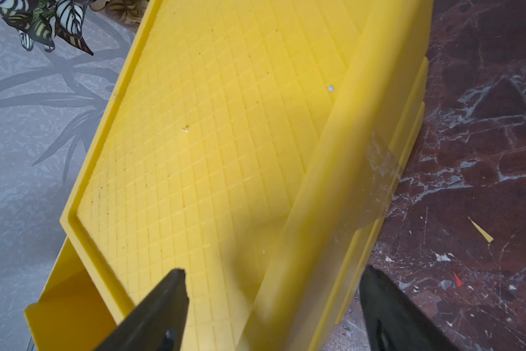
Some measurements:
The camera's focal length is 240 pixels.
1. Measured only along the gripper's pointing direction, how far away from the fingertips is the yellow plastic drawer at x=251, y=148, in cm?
3.7 cm.
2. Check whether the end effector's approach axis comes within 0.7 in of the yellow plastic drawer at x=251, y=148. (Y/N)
N.
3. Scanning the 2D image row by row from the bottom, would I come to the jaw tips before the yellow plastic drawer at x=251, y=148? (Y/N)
Y.
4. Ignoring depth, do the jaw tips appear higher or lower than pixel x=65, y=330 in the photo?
Higher.
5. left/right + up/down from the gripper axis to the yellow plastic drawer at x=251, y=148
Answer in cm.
Left: 1.1 cm and up: 3.4 cm.
